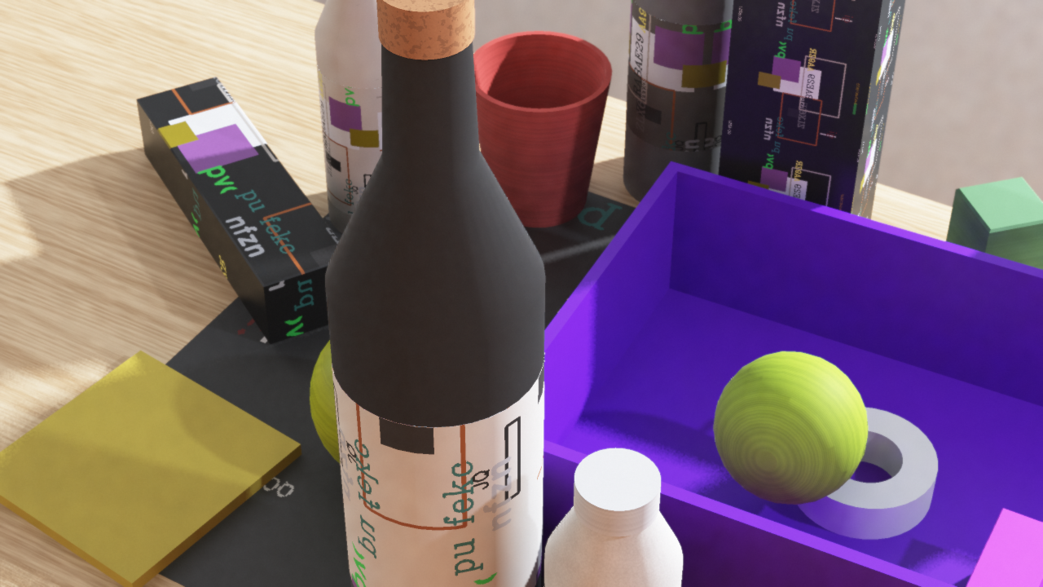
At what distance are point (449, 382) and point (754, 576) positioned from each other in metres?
0.169

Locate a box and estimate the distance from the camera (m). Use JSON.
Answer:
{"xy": [241, 205], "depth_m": 0.915}

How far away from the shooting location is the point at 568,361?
81.0 cm

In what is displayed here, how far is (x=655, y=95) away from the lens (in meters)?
0.930

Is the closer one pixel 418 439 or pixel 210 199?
pixel 418 439

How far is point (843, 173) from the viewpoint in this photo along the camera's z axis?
33.64 inches

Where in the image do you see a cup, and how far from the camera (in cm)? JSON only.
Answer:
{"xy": [541, 139], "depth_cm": 91.6}

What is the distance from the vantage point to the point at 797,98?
2.751 feet

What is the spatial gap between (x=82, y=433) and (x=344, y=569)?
0.144 metres

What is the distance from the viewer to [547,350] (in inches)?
30.76

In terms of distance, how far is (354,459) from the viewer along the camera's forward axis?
2.188 feet

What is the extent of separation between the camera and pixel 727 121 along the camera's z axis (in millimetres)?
861

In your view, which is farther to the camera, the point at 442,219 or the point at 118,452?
the point at 118,452

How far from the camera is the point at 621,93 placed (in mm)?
1488

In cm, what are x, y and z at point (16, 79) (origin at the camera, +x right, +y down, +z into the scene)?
(-28.9, -12.3, 106.6)

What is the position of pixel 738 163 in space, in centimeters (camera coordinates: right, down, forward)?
(10.2, -6.1, 87.3)

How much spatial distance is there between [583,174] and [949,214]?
0.638ft

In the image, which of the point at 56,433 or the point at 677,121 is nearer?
the point at 56,433

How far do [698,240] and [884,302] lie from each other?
0.306 feet
